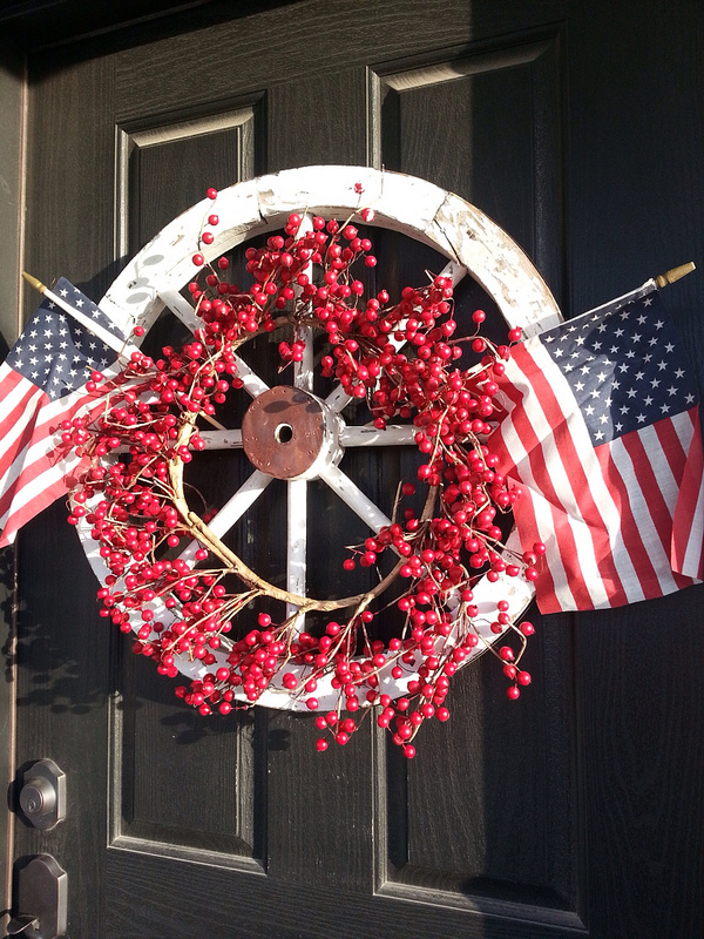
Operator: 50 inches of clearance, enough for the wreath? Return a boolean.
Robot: True
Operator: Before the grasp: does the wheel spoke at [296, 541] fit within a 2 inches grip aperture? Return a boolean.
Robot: True
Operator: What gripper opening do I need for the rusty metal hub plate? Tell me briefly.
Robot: Probably around 3.5 inches.
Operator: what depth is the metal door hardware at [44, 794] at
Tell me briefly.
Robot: Close to 47.5 inches.
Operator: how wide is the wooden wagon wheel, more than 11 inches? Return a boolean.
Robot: True
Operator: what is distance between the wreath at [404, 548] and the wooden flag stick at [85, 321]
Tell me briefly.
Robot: About 16.7 inches, straight-line.
